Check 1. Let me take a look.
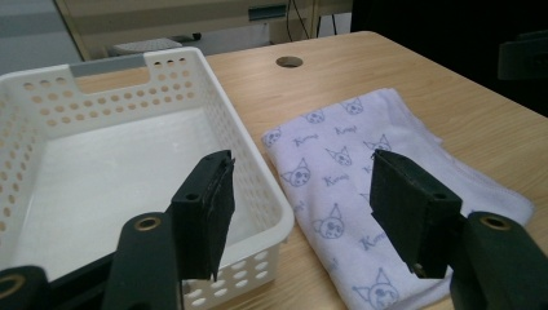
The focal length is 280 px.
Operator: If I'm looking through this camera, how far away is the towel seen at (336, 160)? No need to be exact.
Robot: The depth of the towel seen at (336, 160) is 27 cm.
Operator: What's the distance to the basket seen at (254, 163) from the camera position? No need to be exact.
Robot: The distance from the camera to the basket seen at (254, 163) is 20 cm.
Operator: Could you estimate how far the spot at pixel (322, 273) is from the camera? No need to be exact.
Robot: The spot at pixel (322, 273) has a depth from the camera of 22 cm.
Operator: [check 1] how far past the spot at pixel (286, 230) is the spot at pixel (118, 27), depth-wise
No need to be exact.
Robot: From the camera, the spot at pixel (118, 27) is more distant than the spot at pixel (286, 230) by 108 cm.
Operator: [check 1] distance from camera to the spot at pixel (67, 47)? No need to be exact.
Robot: The spot at pixel (67, 47) appears at a camera distance of 117 cm.
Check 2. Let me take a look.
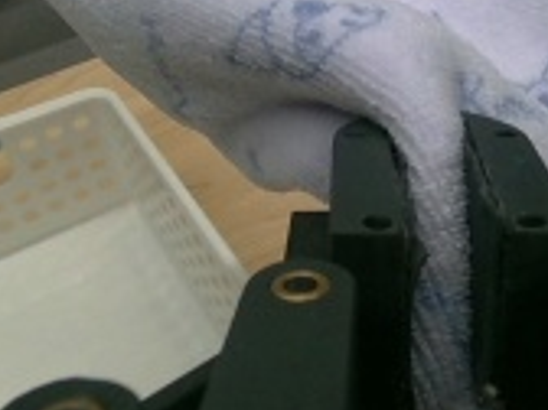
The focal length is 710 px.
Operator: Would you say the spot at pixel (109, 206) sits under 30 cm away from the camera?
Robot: No
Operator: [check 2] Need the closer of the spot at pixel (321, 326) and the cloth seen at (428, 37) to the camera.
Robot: Out of the spot at pixel (321, 326) and the cloth seen at (428, 37), closest to the camera is the spot at pixel (321, 326).
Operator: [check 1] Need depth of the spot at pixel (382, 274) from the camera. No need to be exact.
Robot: From the lens, the spot at pixel (382, 274) is about 20 cm away.
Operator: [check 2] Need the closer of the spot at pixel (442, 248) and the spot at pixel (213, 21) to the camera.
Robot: Between the spot at pixel (442, 248) and the spot at pixel (213, 21), the one more in the foreground is the spot at pixel (442, 248).
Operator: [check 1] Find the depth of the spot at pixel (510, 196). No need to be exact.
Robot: The spot at pixel (510, 196) appears at a camera distance of 23 cm.
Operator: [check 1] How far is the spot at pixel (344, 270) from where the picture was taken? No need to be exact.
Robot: Looking through the camera, the spot at pixel (344, 270) is about 20 cm away.
